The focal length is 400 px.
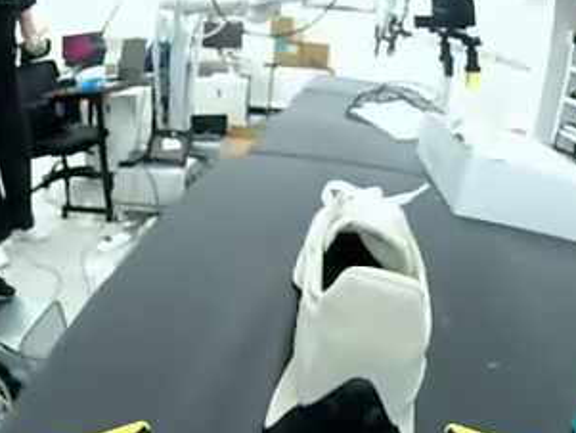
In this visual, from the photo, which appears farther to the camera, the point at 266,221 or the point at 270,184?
the point at 270,184

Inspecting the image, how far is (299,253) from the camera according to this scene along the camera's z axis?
426 mm

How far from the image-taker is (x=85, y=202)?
2386 mm

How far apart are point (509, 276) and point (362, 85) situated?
2.168m

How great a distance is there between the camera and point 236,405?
0.782 feet

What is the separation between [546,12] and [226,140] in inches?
166.51

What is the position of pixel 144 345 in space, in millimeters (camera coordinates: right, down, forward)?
(-110, 94, 282)

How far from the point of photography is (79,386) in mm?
237

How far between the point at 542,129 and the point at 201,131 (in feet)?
13.841

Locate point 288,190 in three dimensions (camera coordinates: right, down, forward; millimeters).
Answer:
(0, -39, 600)

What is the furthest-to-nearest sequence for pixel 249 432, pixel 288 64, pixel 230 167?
pixel 288 64, pixel 230 167, pixel 249 432

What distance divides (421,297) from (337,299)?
1.47 inches

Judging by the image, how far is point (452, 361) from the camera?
11.31 inches

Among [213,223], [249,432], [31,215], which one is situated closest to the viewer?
[249,432]

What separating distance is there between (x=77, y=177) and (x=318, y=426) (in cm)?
275.2

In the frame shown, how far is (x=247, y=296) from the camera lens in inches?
13.80

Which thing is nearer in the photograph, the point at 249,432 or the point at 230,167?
the point at 249,432

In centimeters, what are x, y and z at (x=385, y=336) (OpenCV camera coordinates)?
(4.4, 5.2, 17.1)

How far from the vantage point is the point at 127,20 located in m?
4.217

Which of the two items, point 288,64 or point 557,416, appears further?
point 288,64

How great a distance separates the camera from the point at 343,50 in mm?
4264

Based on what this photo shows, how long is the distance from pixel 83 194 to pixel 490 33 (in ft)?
14.949

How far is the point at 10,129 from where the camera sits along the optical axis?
164.0 centimetres
